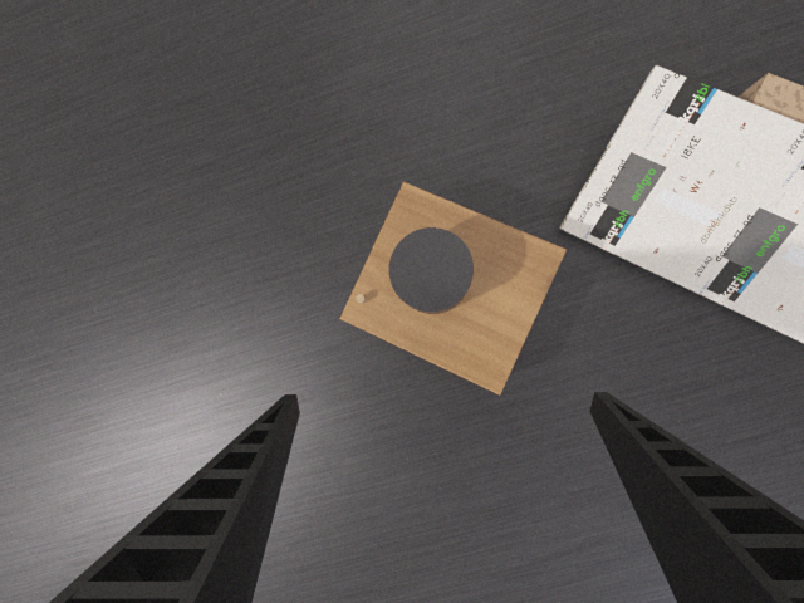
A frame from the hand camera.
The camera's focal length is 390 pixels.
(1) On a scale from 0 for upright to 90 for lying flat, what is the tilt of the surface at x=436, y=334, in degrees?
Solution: 90
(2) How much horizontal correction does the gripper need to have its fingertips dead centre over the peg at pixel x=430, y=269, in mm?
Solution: 48
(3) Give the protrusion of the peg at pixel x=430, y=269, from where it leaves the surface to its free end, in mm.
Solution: 32
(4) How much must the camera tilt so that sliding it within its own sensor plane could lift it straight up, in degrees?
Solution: 82
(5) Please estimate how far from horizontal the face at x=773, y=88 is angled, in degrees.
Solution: 0
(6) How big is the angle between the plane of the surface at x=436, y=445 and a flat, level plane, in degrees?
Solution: 0
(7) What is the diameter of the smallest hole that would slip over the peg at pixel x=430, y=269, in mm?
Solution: 38
